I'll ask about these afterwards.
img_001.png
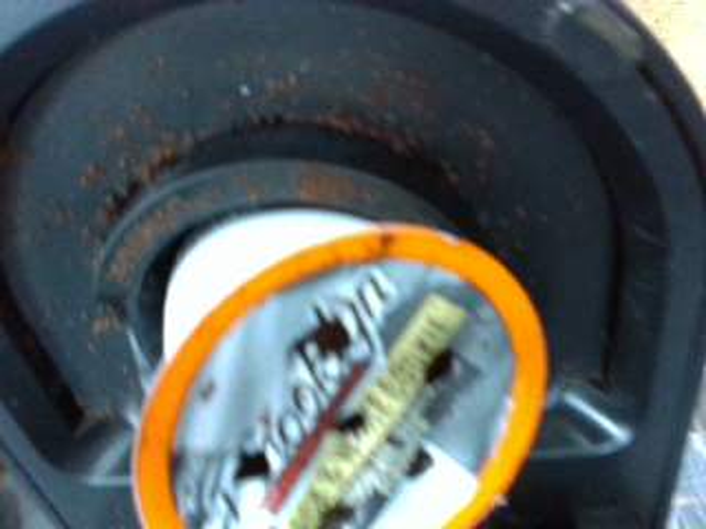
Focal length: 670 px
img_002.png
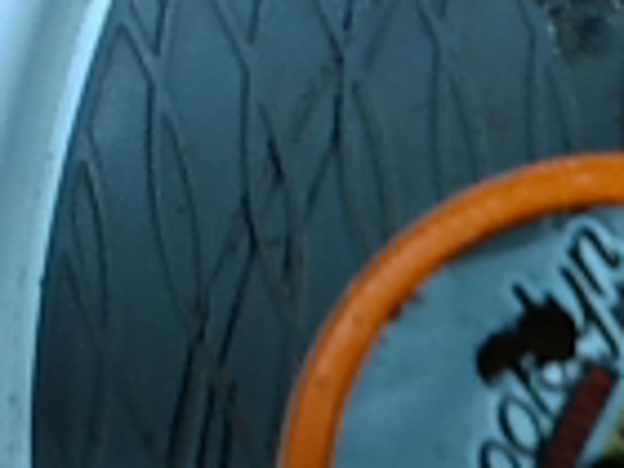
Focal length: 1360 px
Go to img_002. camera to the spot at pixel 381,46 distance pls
Around 14.0 cm.

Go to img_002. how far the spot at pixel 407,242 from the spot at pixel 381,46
I get 4.4 cm.

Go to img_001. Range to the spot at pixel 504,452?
That's 8.7 cm.

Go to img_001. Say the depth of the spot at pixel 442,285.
7.6 cm, roughly.

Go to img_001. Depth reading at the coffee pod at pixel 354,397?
7.8 cm, roughly.

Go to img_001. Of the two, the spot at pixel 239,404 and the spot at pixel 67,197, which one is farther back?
The spot at pixel 67,197, I'd say.

